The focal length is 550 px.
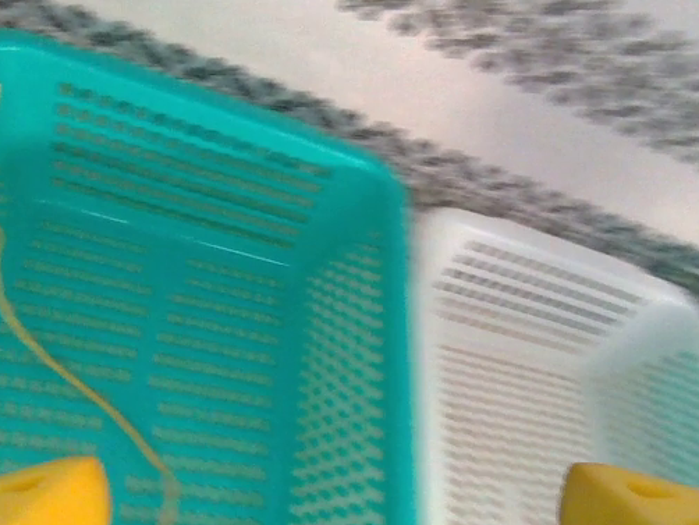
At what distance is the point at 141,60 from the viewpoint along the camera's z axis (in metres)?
0.353

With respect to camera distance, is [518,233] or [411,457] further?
[518,233]

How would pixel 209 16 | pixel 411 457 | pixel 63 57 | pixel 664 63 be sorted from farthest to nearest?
pixel 664 63 > pixel 209 16 > pixel 63 57 > pixel 411 457

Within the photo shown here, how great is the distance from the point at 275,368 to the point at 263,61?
199 millimetres

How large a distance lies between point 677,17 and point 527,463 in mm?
309

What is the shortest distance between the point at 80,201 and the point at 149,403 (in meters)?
0.143

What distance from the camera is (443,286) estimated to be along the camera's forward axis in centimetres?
41.2

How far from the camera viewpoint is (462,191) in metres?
0.444

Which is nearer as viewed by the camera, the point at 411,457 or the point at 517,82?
the point at 411,457

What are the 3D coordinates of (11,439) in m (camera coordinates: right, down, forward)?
(-0.179, 0.094, 0.278)

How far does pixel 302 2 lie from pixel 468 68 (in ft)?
0.365

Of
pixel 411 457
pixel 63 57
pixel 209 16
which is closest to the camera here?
pixel 411 457

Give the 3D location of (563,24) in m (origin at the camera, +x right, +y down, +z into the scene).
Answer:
(0.125, -0.139, 0.330)

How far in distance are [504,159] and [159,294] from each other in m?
0.267

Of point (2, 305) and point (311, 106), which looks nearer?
point (2, 305)

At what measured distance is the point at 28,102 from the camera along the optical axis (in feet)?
0.994

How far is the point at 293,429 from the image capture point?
344 millimetres

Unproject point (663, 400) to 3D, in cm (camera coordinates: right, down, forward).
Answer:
(24.4, 10.7, 42.7)

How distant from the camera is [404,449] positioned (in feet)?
0.865

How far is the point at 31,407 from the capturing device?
0.951 ft

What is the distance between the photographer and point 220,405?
0.335 m

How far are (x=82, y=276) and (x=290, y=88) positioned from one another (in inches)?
7.15

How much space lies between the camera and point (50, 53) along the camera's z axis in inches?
11.55
